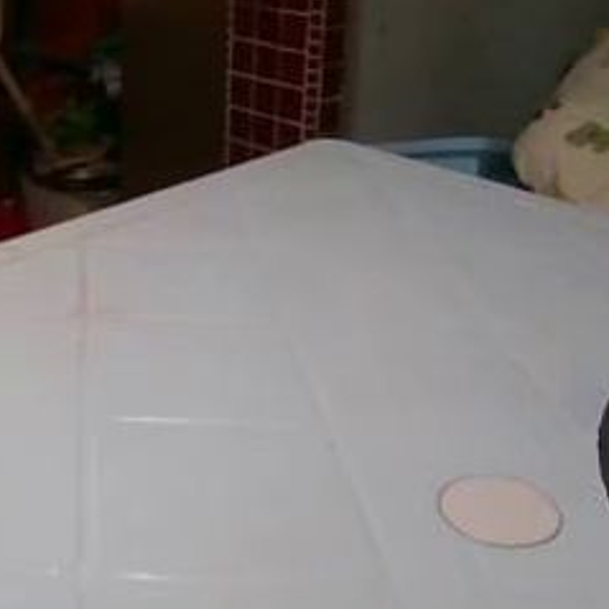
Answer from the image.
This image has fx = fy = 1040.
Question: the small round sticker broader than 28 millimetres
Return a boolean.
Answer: true

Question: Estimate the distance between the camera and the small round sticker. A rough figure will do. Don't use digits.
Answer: four hundred nineteen millimetres

